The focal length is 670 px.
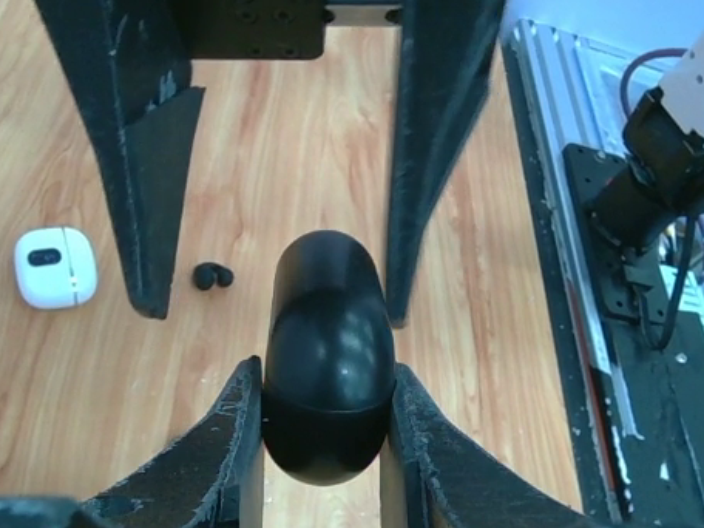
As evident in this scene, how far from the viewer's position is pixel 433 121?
13.8cm

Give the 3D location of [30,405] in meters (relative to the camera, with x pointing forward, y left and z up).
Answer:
(0.363, 0.180, -0.079)

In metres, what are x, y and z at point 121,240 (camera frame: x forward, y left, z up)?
(0.153, 0.053, 0.005)

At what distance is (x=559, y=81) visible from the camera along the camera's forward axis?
742 millimetres

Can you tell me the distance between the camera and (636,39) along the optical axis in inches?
32.40

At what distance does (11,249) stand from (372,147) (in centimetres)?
29.9

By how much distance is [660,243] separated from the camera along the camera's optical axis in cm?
60.8

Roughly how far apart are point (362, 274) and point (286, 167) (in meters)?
0.404

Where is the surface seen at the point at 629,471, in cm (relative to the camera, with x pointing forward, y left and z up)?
(46.7, -19.5, -14.7)

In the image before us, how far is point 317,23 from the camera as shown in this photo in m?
0.179

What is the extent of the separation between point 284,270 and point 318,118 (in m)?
0.454

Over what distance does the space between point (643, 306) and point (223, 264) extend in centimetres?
34.6

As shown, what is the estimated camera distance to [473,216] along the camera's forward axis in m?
0.571

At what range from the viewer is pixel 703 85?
0.467 metres

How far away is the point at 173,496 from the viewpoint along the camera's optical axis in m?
0.075

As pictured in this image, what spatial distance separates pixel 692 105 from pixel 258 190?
1.040ft

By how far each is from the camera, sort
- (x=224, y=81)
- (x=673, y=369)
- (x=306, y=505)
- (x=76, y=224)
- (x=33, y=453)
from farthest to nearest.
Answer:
(x=224, y=81), (x=673, y=369), (x=76, y=224), (x=306, y=505), (x=33, y=453)

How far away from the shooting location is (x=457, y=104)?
0.138 m

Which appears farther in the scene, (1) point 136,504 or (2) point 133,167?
(2) point 133,167

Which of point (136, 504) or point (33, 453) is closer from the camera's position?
point (136, 504)

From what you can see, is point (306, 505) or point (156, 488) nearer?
point (156, 488)

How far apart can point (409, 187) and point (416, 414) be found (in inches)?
2.06

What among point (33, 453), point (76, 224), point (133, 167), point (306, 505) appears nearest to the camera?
point (133, 167)
